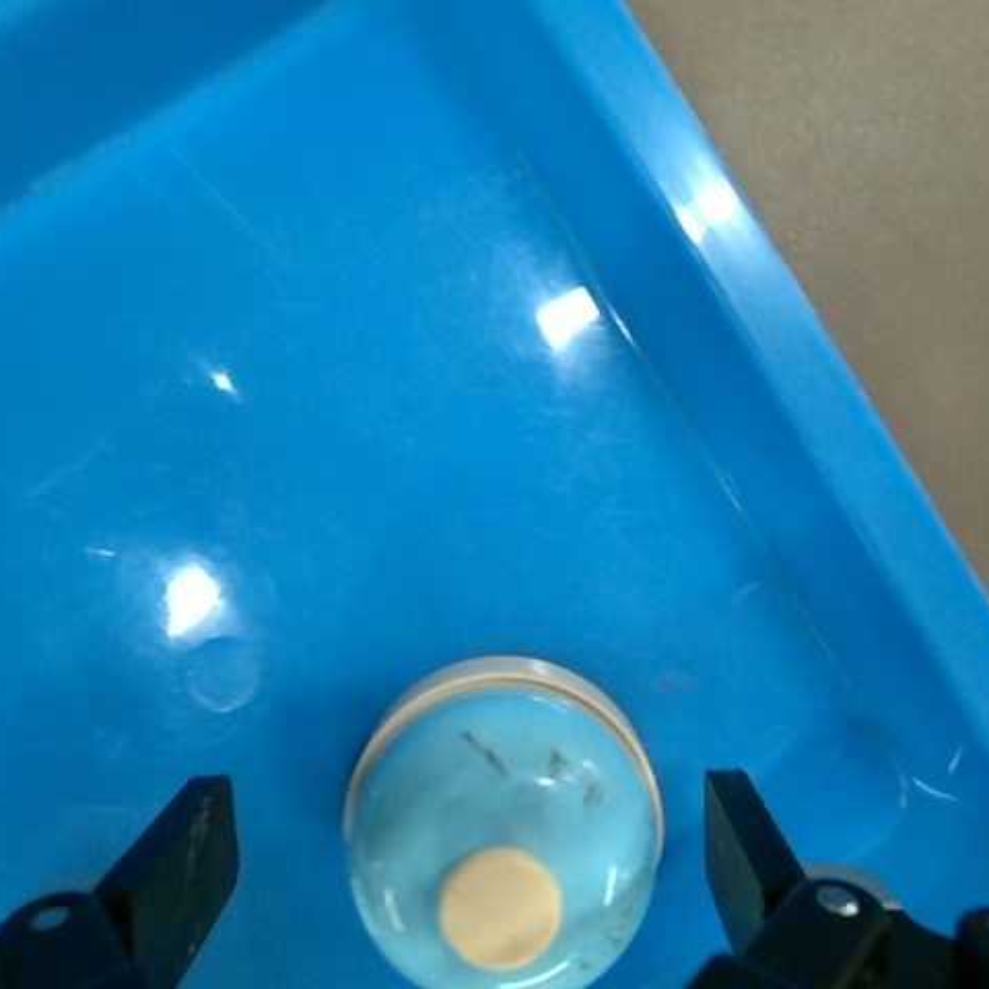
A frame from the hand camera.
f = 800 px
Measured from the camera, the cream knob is 5 inches away.
